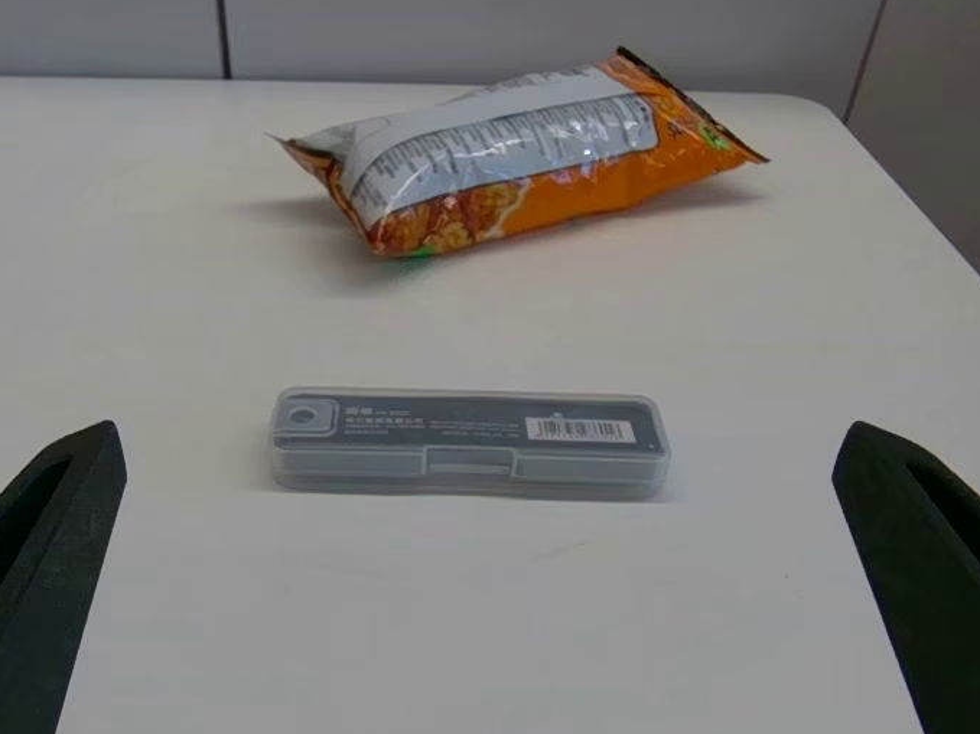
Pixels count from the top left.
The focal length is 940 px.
how wide the orange snack bag is? (Unit: mm) Leave out the unit. -> 77
